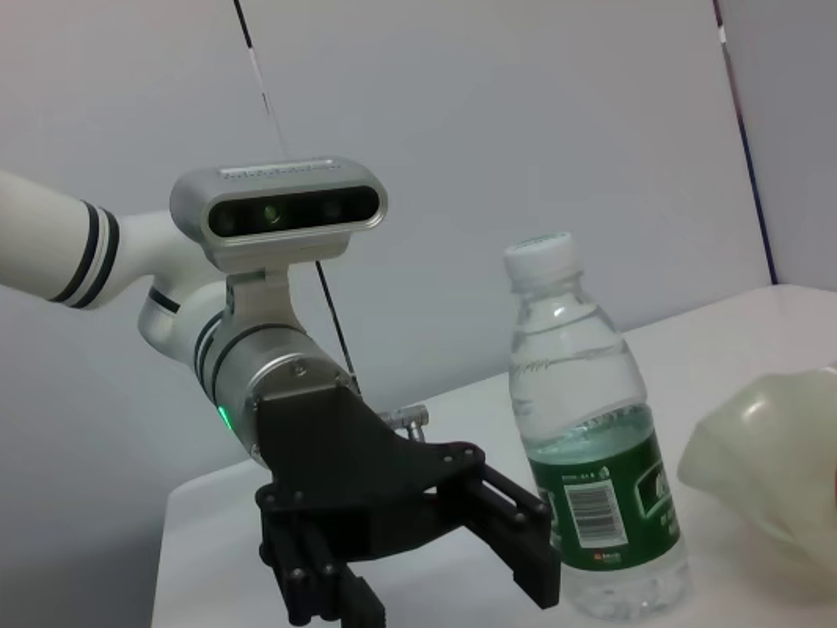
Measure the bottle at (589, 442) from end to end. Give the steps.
Real size ≈ 17.9 cm
Endpoints: (538, 239), (635, 619)
Size in the image = √((635 - 538)² + (619 - 239)²) = 392 px
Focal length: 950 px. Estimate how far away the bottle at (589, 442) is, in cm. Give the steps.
Depth = focal length · real size / size in the image = 950 · 17.9 / 392 = 43.4 cm
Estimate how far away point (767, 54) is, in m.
0.81
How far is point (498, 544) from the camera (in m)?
0.39
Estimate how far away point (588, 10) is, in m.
0.84
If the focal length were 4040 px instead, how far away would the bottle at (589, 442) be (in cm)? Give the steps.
Depth = focal length · real size / size in the image = 4040 · 17.9 / 392 = 184.5 cm
